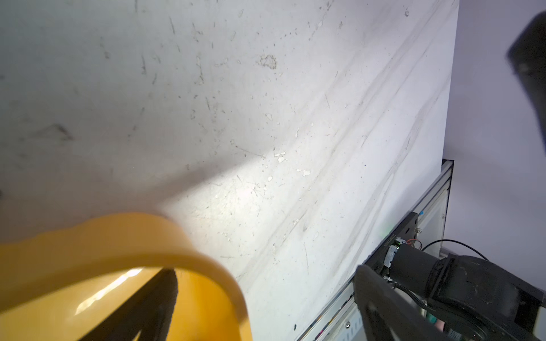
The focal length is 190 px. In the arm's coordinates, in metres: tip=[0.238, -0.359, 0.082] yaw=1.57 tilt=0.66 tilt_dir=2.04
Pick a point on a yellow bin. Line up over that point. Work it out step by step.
Yellow bin: pixel (97, 297)
Going straight down, the gripper lands at: (222, 225)
Offset right in the picture ~ -0.074 m
Offset up in the picture ~ -0.021 m
Picture right, in the arm's axes = (cos(yaw), sin(yaw)) = (cos(1.57), sin(1.57)) = (0.001, 1.000)
Picture up, in the arm's axes = (-sin(yaw), cos(yaw)) = (-1.000, 0.001)
Move = offset right * picture right + offset up * picture up = -0.074 * (0.001, 1.000) + (-0.021) * (-1.000, 0.001) = (0.021, -0.074) m
Goal = tip + move = (0.238, -0.359) + (0.021, -0.074) = (0.259, -0.433) m
Distance to move = sqrt(0.021**2 + (-0.074)**2) = 0.077 m
Already lined up (within 0.02 m)? 0.077 >= 0.02, so no
